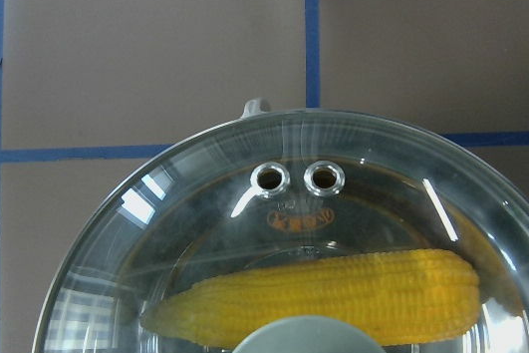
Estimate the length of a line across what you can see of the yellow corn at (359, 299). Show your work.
Real span: about 17.1 cm
Edges: (143, 316), (477, 291)
Span in pixels = sqrt((477 - 143)^2 + (316 - 291)^2) = 335 px
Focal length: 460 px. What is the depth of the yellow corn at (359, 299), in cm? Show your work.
Distance from the camera = focal length * real span / span in pixels = 460 * 17.1 / 335 = 23.5 cm
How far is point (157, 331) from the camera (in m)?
0.244
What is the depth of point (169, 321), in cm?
24.4
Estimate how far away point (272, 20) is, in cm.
34.0
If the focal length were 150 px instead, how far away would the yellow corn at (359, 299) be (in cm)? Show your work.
Distance from the camera = focal length * real span / span in pixels = 150 * 17.1 / 335 = 7.7 cm
